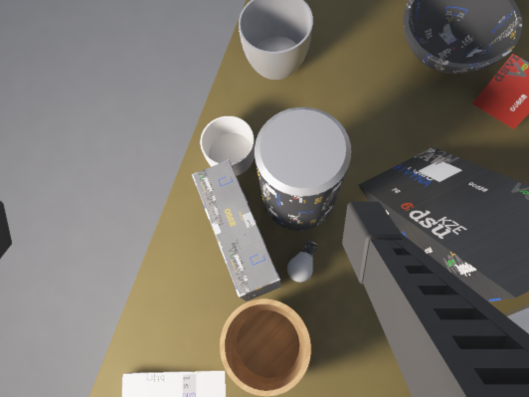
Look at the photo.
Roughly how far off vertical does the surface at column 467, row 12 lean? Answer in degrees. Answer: 34°
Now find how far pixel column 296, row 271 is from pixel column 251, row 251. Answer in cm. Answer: 6.0 cm
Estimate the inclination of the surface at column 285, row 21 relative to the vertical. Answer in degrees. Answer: 10°
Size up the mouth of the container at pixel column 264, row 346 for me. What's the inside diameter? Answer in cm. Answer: 5.9 cm
